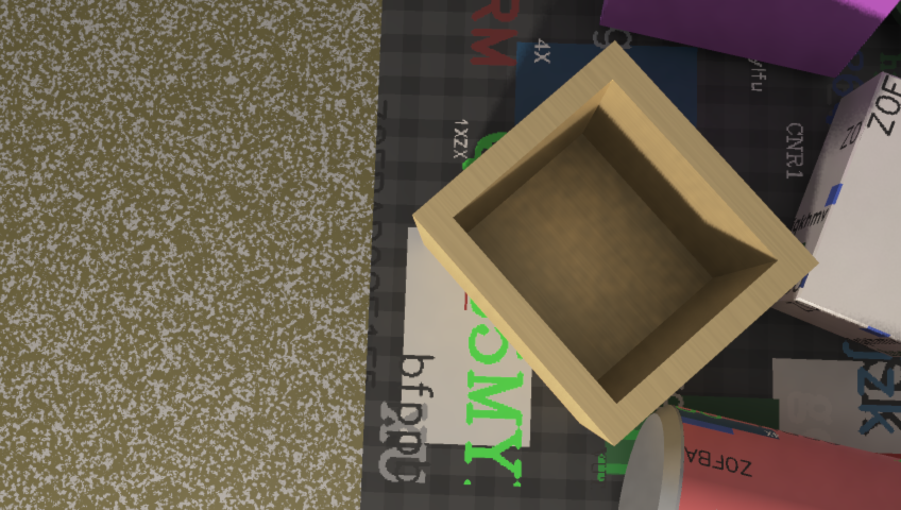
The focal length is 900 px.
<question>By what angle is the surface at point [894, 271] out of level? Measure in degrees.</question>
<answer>0°.</answer>
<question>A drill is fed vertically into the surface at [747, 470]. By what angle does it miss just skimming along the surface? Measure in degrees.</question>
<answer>54°.</answer>
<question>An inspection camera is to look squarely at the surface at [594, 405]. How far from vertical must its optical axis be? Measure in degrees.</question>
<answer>0°.</answer>
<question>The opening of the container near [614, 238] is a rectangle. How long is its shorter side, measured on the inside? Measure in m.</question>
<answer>0.06 m.</answer>
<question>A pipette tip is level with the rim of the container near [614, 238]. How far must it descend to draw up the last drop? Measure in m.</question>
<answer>0.07 m.</answer>
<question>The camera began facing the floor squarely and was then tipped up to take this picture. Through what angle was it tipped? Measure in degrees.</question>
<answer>6°.</answer>
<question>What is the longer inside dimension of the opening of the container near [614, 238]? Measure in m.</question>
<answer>0.07 m.</answer>
